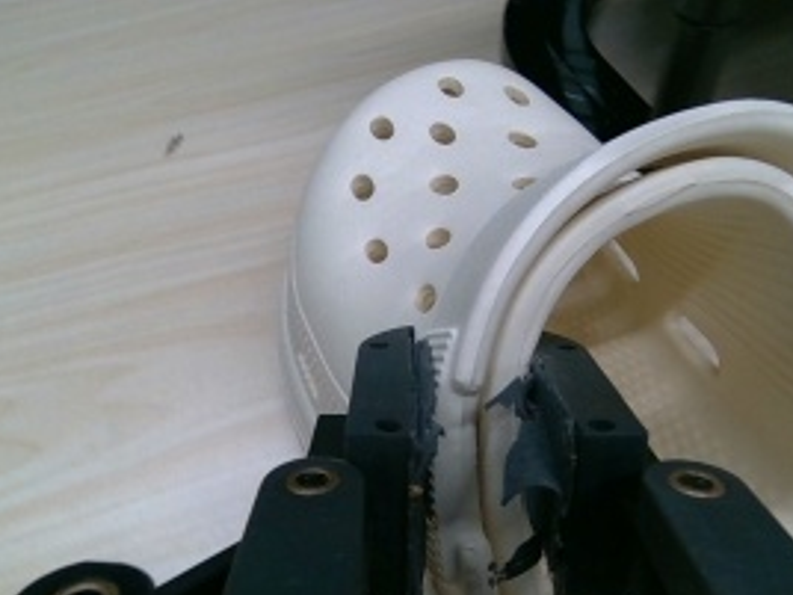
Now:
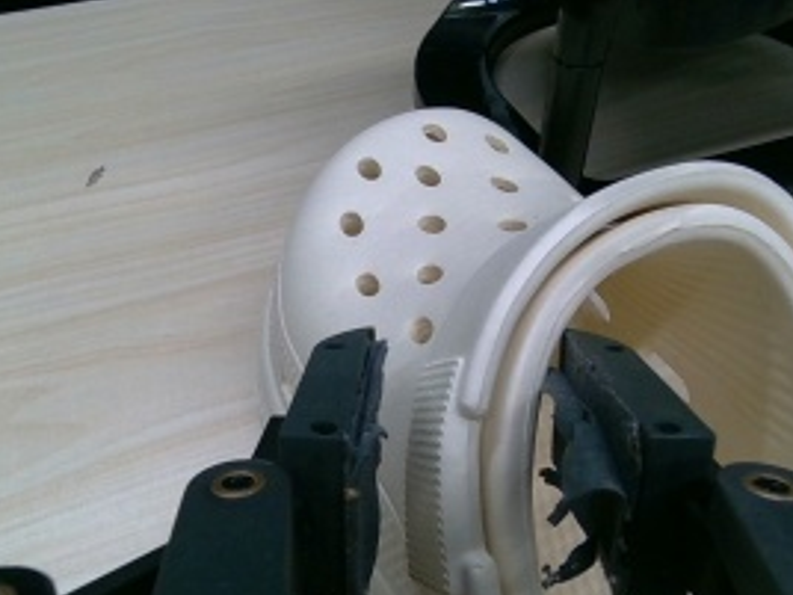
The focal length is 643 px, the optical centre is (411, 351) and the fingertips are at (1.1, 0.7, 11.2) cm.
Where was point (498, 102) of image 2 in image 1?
[580, 53]
